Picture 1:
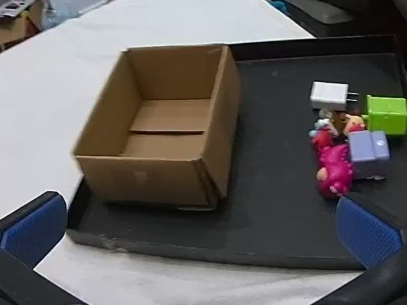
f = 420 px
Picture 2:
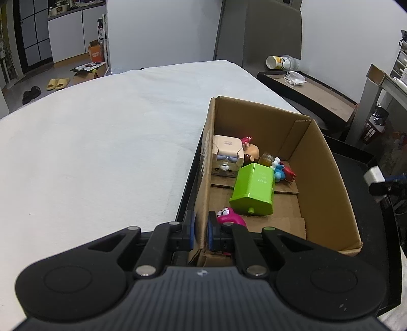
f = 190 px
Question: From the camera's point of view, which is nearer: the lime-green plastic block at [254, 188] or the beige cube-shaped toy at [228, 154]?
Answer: lime-green plastic block

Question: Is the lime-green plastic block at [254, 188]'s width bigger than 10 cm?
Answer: no

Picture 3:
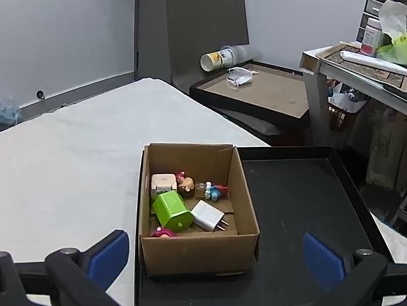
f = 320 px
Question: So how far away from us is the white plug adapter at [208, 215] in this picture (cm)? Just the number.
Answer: 51.3

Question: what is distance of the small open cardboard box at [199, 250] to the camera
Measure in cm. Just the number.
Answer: 40.0

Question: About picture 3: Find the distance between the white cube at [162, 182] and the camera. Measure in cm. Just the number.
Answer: 53.0

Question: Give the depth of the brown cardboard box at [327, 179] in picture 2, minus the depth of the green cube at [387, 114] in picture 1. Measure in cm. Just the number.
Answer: -27.8

